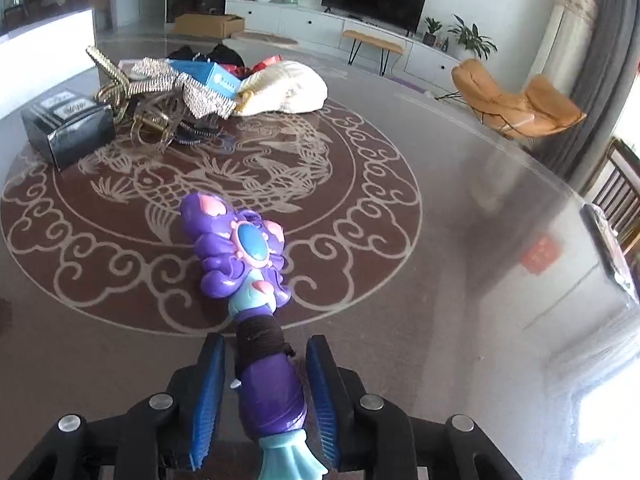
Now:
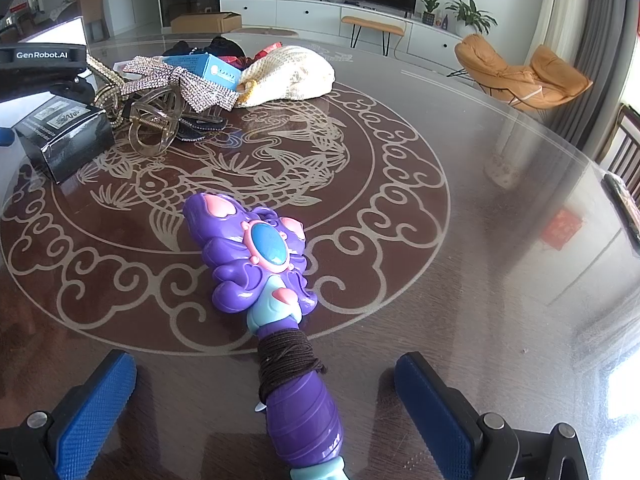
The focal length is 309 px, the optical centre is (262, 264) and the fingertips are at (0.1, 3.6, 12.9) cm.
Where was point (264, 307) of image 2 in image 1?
[244, 295]
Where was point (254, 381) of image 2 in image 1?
[231, 361]
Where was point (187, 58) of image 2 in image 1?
[191, 65]
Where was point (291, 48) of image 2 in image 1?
[289, 63]
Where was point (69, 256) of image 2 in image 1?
[68, 239]
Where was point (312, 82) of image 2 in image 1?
[305, 98]
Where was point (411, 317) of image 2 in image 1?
[374, 317]
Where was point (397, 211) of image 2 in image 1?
[370, 223]
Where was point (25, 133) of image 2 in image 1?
[30, 119]
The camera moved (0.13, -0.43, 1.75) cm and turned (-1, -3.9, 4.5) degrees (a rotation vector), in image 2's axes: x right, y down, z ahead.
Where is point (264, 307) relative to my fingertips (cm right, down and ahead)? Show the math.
Match in image 1: (244, 295)
Lens distortion: small
With the camera's turn undone = (244, 295) rotated by (1, 3.9, -4.5) degrees = (267, 290)
Shift in y = 290 − 307 = -17 px
Pixels from centre = 290 − 264 = 26 px
Depth = (focal length × move down − pixels from centre × move ahead) / shift = (309 × (-0.43) − 26 × 1.75) / (-17) = (-132.87 − 45.5) / (-17) = -178.37 / (-17) = 10.5 cm
Right of the camera = (x − centre x) × depth / focal length = (264 − 262) × 10.5 / 309 = 0.1 cm
Down from the camera = (y − centre y) × depth / focal length = (307 − 264) × 10.5 / 309 = 1.5 cm
Offset = (right, down, depth) − fingertips = (0.1, 1.5, 10.5) − (0.1, 3.6, 12.9) = (0.0, -2.1, -2.4) cm
Would closing now pinch that exact spot? no
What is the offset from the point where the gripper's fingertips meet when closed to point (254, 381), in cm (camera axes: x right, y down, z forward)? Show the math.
Match in image 1: (231, 361)
Lens distortion: too large to triangulate
Depth by eye ≈ 11.3 cm
Right of the camera ≈ -0.3 cm
Down from the camera ≈ 4.5 cm
Offset = (right, down, depth) − fingertips = (-0.3, 4.5, 11.3) − (0.1, 3.6, 12.9) = (-0.4, 0.9, -1.6) cm
Would closing now pinch that exact spot? yes
